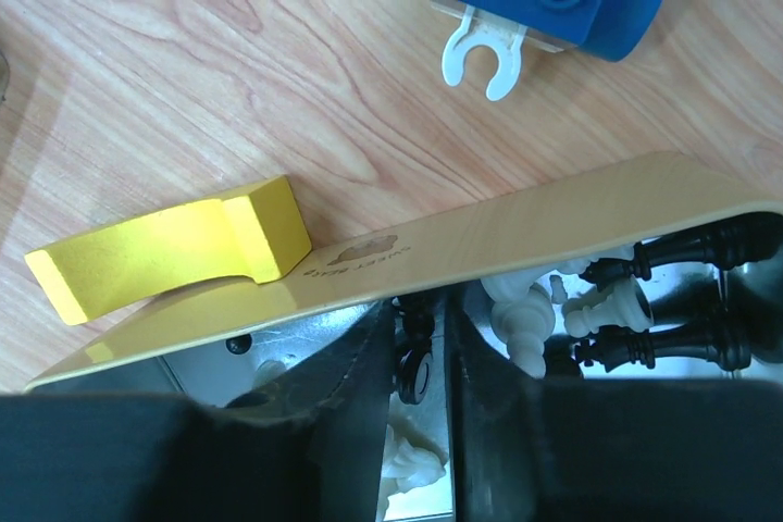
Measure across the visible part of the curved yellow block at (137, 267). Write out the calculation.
Physical span ≈ 7.9 cm
Opposite edges: (45, 294), (301, 221)
Apparent span = √((301 - 45)² + (294 - 221)²) = 266 px
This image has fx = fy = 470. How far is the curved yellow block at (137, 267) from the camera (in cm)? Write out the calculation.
Distance = focal length · physical span / apparent span = 470 · 7.9 / 266 = 14.0 cm
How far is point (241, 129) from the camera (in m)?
0.139
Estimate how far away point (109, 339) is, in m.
0.135
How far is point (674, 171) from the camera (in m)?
0.110
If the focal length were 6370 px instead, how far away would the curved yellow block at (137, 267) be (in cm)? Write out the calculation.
Distance = focal length · physical span / apparent span = 6370 · 7.9 / 266 = 189.2 cm
